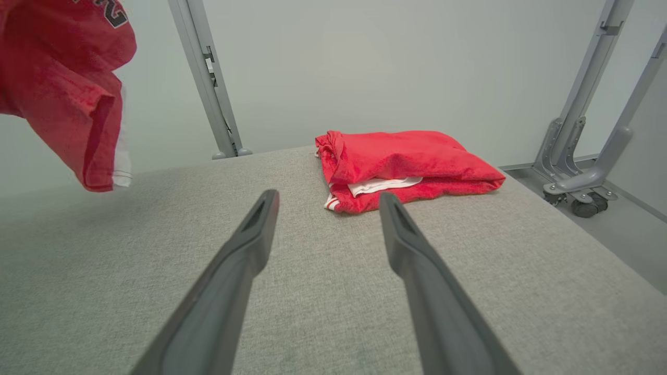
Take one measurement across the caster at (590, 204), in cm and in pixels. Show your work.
Actual size ~ 9.1 cm
Edge pixels: (574, 212), (604, 198)
Size in pixels = sqrt((604 - 574)**2 + (212 - 198)**2) = 33 px
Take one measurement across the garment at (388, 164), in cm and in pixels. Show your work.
Actual size ~ 17.6 cm
Edge pixels: (324, 175), (468, 152)
Size in pixels = sqrt((468 - 324)**2 + (175 - 152)**2) = 146 px
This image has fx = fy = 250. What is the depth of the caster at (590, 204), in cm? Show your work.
Distance = focal length * actual size / size in pixels = 250 * 9.1 / 33 = 68.9 cm
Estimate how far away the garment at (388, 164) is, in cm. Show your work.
Distance = focal length * actual size / size in pixels = 250 * 17.6 / 146 = 30.1 cm
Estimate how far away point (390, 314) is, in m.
0.184
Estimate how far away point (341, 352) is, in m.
0.166
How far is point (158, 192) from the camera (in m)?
0.334
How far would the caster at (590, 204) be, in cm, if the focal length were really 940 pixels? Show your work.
Distance = focal length * actual size / size in pixels = 940 * 9.1 / 33 = 259.2 cm
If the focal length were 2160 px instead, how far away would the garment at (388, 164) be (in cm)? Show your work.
Distance = focal length * actual size / size in pixels = 2160 * 17.6 / 146 = 260.4 cm
